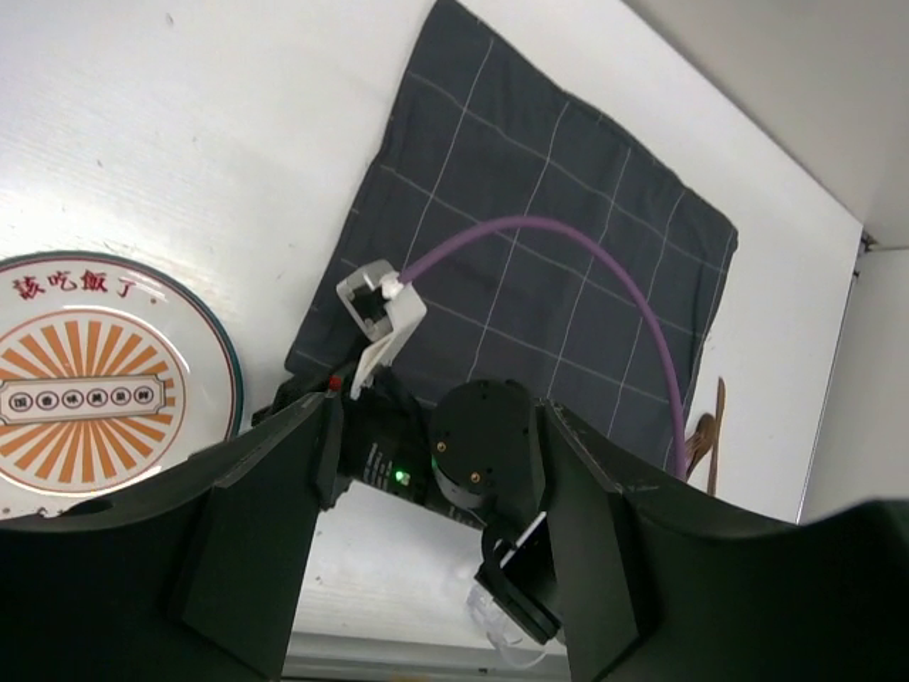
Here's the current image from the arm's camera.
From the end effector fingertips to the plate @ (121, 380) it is 13.0 inches.
